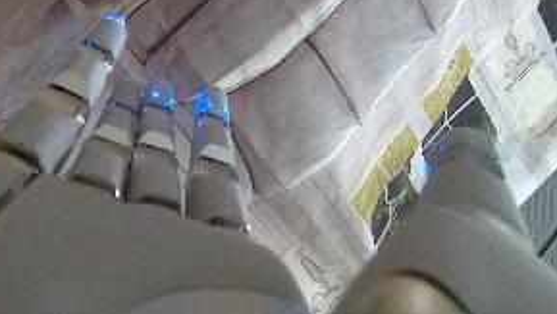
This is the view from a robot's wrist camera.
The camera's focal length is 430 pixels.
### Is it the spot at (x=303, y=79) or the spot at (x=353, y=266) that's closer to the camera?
spot at (x=303, y=79)

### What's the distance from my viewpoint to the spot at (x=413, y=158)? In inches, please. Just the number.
30.9

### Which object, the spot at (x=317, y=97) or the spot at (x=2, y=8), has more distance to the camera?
spot at (x=317, y=97)

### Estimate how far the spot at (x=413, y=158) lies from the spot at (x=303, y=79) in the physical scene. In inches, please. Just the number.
11.6

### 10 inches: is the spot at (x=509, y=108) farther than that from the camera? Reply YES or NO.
YES

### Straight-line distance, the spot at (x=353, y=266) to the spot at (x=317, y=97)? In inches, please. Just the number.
10.4

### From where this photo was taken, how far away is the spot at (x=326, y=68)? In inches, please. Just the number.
23.4

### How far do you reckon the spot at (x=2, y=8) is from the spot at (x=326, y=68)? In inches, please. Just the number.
16.7

